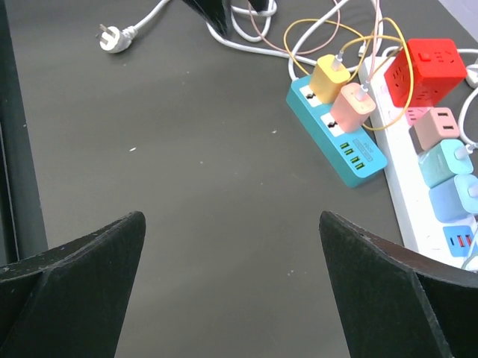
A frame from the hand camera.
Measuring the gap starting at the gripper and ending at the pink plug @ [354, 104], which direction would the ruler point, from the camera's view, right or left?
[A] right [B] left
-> A
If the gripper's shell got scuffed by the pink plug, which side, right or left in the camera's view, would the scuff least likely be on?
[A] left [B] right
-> A
